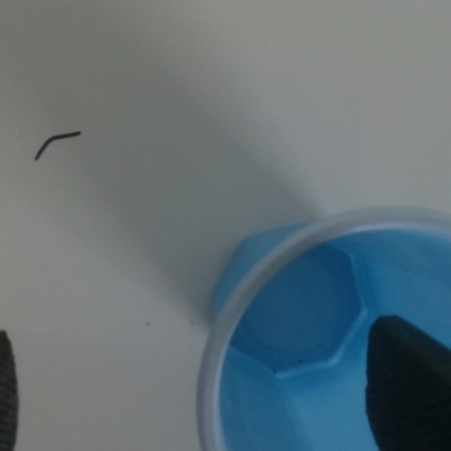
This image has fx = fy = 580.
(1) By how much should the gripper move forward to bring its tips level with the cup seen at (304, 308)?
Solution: 2.4 inches
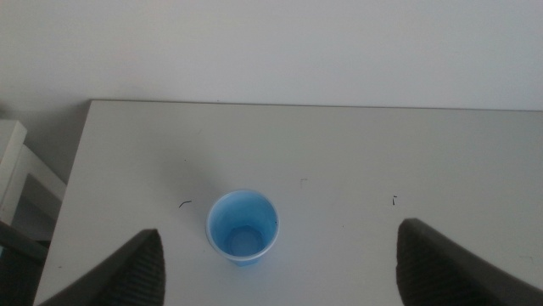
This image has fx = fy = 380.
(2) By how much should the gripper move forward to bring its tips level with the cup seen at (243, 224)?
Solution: 11.5 inches
